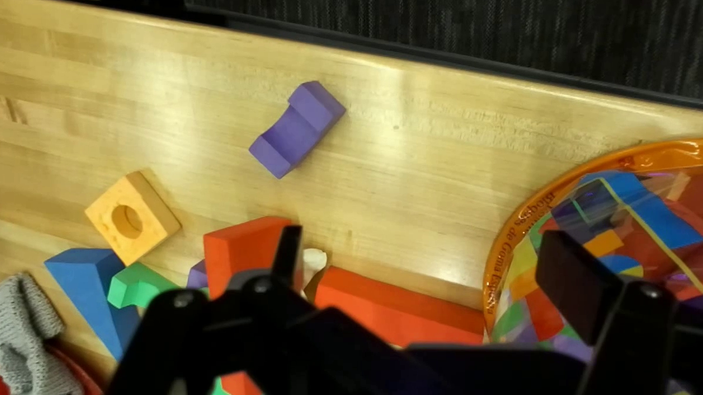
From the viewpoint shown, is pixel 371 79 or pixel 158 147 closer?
pixel 371 79

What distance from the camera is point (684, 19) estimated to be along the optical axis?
3.350 ft

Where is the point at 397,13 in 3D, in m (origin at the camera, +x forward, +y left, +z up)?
(1.192, -0.126, 0.510)

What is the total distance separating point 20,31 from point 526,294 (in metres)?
0.528

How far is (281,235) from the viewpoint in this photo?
147 mm

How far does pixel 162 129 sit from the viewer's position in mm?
426

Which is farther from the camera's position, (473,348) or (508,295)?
(508,295)

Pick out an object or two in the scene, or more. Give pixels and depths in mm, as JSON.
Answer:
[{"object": "blue triangle", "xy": [87, 290], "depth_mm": 480}, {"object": "long red block", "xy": [402, 309], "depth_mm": 382}, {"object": "green block", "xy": [137, 284], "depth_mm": 472}, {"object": "purple notched block", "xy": [296, 130], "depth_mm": 364}]

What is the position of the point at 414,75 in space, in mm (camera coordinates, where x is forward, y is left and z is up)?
(349, -51, 99)

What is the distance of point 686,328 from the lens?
11.2cm

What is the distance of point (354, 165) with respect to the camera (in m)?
0.384

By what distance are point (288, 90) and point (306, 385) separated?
0.317 meters

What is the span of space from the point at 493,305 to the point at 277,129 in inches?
9.47

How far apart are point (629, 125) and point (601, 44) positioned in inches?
36.08

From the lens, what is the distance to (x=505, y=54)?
114.5 cm

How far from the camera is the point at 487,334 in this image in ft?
1.217

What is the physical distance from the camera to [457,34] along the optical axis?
3.818 feet

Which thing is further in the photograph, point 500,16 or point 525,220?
point 500,16
